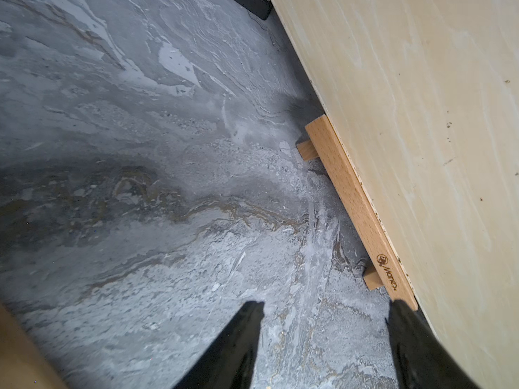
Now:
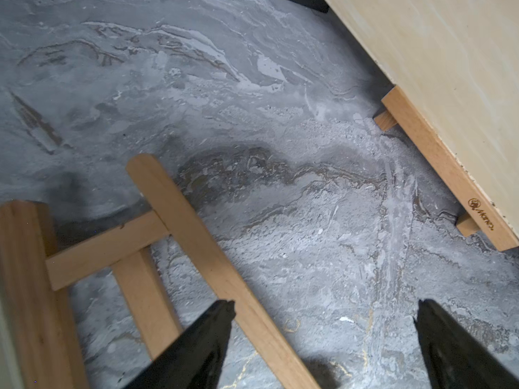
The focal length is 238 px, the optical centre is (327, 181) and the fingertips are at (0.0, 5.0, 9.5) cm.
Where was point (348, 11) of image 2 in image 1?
[291, 19]
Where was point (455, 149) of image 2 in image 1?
[373, 195]
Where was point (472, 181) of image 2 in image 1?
[384, 233]
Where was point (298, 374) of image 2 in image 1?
out of view
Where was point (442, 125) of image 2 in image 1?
[364, 168]
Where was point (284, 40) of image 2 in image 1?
[204, 34]
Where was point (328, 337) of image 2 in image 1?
out of view
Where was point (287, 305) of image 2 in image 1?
out of view
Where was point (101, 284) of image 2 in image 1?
out of view
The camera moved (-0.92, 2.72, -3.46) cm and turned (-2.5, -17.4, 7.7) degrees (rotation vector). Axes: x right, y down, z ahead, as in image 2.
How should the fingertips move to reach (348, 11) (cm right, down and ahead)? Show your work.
In image 1: (291, 19)
Lens distortion: small
Without the rotation = (291, 19) rotated by (2.5, 17.4, -7.7) degrees = (341, 7)
Shift in x = 341 - 348 = -7 px, too small to triangulate
Depth ≈ 23.4 cm
Right of the camera ≈ 2.1 cm
Down from the camera ≈ -15.6 cm
Offset = (right, down, depth) - fingertips = (2.1, -15.6, 23.4) - (0.0, 5.0, 9.5) = (2.1, -20.6, 13.9) cm
Between the fingers? no
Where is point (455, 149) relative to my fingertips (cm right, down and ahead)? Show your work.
In image 1: (373, 195)
Lens distortion: small, but non-square pixels can throw off triangulation
Depth ≈ 23.7 cm
Right of the camera ≈ 12.8 cm
Down from the camera ≈ -3.0 cm
Offset = (right, down, depth) - fingertips = (12.8, -3.0, 23.7) - (0.0, 5.0, 9.5) = (12.8, -8.0, 14.2) cm
Between the fingers? no
